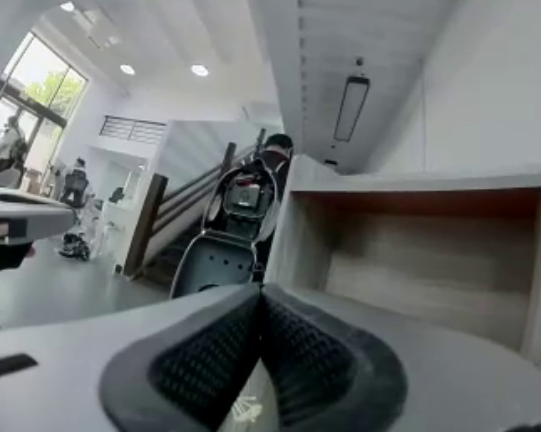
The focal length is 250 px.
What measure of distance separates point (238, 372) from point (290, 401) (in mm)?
24

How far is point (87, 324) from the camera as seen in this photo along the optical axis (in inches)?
2.66

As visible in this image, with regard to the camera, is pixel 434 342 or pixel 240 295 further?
pixel 240 295

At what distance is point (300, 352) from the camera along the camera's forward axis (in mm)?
89

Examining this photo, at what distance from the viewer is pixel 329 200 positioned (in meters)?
0.370

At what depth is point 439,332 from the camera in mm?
69

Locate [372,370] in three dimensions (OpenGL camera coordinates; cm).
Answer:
(2.6, -4.0, -6.0)

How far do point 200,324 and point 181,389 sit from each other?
0.021 m

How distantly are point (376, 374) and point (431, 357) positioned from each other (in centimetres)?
1.7

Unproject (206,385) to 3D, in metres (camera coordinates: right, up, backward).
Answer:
(-0.021, -0.059, -0.081)

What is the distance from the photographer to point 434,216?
32.9 cm

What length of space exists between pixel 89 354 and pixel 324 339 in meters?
0.066

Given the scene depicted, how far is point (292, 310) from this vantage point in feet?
0.298

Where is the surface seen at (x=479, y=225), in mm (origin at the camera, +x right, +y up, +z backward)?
(273, -22, -281)

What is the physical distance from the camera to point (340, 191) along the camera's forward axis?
12.00 inches

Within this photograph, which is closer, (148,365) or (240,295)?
(148,365)

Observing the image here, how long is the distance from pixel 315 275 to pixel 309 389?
347 millimetres

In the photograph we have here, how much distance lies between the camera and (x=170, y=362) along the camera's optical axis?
0.064 metres

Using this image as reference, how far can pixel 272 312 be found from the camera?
10.2 centimetres

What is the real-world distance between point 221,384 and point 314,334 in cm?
4.1
